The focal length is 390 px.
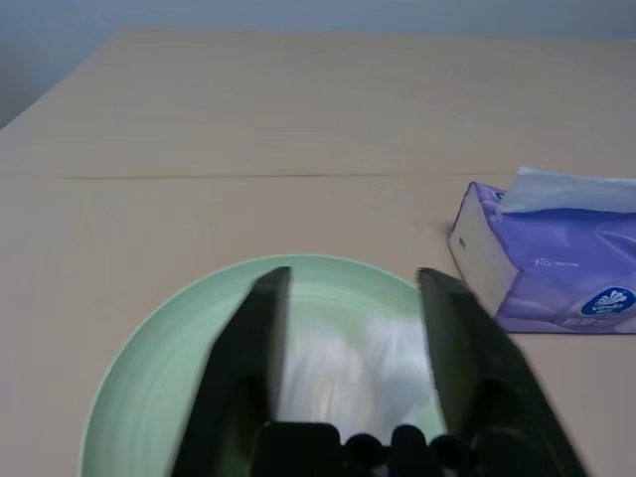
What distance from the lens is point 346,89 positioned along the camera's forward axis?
0.566 m

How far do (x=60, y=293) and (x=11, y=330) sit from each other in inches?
1.32

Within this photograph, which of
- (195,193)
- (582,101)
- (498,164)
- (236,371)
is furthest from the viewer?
(582,101)

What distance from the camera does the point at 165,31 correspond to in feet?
2.582

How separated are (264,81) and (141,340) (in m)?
0.477

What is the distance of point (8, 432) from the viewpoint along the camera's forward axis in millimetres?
189

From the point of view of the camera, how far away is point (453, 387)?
0.084 metres

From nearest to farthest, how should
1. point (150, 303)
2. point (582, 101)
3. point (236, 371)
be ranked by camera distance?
point (236, 371)
point (150, 303)
point (582, 101)

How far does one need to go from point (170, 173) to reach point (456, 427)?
0.358 m

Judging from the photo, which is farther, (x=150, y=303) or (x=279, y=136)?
(x=279, y=136)

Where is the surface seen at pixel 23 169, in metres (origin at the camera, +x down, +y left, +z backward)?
(-0.067, 0.286, -0.374)

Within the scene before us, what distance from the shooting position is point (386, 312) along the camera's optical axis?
22.7 centimetres

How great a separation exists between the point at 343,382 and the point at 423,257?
0.424 feet

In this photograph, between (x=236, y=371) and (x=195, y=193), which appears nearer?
(x=236, y=371)

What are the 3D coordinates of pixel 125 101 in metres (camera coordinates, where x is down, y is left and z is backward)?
(-0.179, 0.253, -0.507)

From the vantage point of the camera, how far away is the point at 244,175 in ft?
1.245

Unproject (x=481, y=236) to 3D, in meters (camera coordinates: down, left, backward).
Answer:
(-0.002, -0.105, -0.253)

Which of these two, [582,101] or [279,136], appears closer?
[279,136]

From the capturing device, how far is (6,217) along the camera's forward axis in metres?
0.318

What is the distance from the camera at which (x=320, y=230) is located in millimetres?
320

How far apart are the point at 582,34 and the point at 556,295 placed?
3.083ft

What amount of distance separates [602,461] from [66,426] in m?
0.267

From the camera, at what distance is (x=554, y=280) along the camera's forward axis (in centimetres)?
21.5
